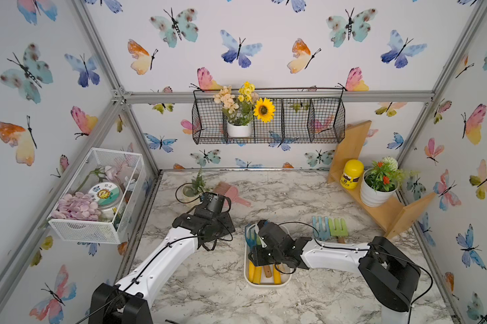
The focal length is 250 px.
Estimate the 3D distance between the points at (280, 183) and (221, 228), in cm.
52.3
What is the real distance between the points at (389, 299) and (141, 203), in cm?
106.9
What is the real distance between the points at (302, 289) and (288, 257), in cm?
25.9
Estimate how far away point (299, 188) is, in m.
1.167
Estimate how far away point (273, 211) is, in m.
1.086
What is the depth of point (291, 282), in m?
0.888
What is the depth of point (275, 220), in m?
1.060
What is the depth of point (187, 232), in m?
0.561
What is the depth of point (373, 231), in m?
1.024
